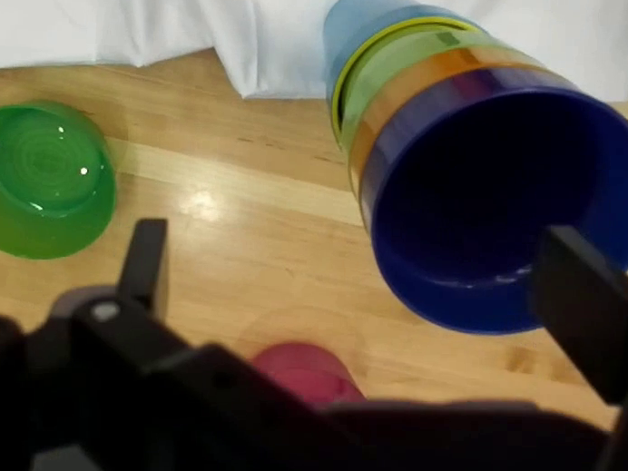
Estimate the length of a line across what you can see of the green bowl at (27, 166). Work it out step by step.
Real size ≈ 11.5 cm
Edges: (21, 104), (41, 259)
Apparent size = √((41 - 21)² + (259 - 104)²) = 156 px
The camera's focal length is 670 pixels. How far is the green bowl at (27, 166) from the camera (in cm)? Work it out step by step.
Distance from the camera = focal length × real size / apparent size = 670 × 11.5 / 156 = 49.4 cm
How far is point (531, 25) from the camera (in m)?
0.448
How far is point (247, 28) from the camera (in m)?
0.439
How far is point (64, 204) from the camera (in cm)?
52.0
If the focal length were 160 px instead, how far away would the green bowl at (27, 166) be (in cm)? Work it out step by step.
Distance from the camera = focal length × real size / apparent size = 160 × 11.5 / 156 = 11.8 cm
